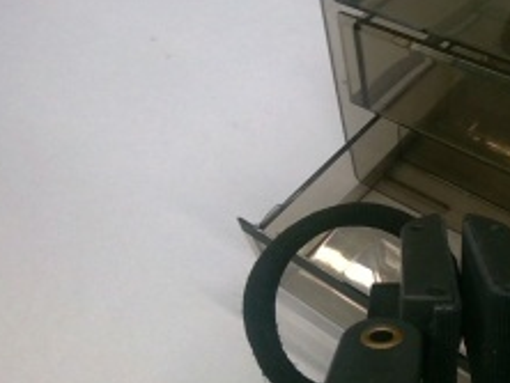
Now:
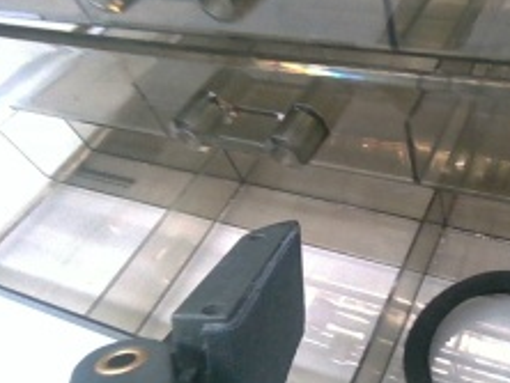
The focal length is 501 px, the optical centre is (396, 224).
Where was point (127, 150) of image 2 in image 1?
[436, 168]
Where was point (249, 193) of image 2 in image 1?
out of view
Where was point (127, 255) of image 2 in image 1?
hidden
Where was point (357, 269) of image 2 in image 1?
out of view
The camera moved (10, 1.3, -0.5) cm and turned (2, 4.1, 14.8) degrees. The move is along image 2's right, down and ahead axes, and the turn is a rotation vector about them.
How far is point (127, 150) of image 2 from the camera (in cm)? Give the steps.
In image 1: (436, 168)
Lens distortion: small
Without the rotation = (436, 168) rotated by (-2, -4.1, -14.8) degrees = (387, 182)
Disparity in x = 387 − 127 = 260 px
Pixels from centre = 387 − 396 = -9 px
Depth = (focal length × move right − pixels from centre × move ahead) / disparity = (501 × 10 − (-9) × (-0.5)) / 260 = (5010 − 4.5) / 260 = 5005.5 / 260 = 19.3 cm
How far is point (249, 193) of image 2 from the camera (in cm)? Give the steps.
In image 1: out of view, so can't triangulate
Estimated depth ≈ 16.8 cm
